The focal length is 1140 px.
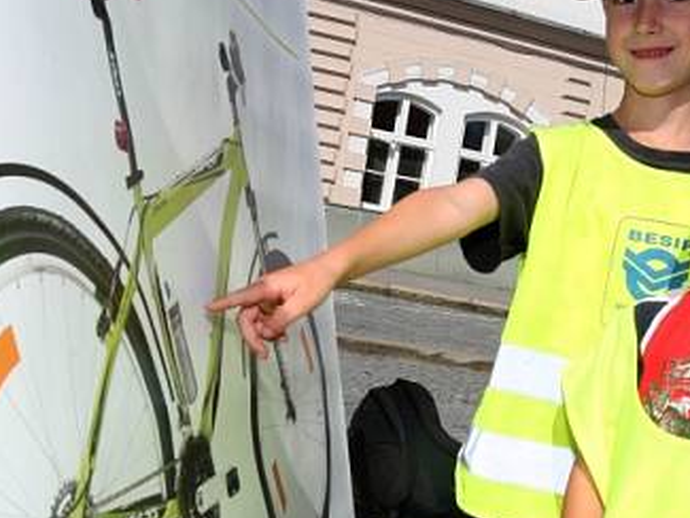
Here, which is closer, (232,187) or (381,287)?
(232,187)

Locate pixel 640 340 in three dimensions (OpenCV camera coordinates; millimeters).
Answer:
(376, 104, 1428)

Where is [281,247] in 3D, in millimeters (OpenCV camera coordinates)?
(-86, -14, 1581)

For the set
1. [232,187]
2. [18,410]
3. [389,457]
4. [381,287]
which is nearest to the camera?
[18,410]

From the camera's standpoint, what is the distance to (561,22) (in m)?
16.0

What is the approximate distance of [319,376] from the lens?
1.85 metres

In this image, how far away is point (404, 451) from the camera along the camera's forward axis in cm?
247

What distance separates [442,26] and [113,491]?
1520 cm

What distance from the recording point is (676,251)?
5.36 feet

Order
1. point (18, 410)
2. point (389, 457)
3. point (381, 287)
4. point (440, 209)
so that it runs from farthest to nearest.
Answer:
1. point (381, 287)
2. point (389, 457)
3. point (440, 209)
4. point (18, 410)

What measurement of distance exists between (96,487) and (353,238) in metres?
0.66

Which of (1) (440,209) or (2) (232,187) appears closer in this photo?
(2) (232,187)

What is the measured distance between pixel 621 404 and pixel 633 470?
0.32 ft

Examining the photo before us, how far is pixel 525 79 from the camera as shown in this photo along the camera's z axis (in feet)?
52.8

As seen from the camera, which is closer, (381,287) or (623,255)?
(623,255)

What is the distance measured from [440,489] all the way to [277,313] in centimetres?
131

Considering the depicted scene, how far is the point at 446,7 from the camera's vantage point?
15575 mm

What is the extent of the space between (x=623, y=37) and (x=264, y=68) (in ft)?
1.84

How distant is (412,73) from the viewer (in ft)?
50.9

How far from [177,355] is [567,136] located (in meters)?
0.88

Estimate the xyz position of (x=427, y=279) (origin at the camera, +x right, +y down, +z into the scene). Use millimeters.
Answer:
(1063, 263, 14569)

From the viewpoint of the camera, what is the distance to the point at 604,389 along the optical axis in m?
1.42

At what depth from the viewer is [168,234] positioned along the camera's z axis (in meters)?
1.04
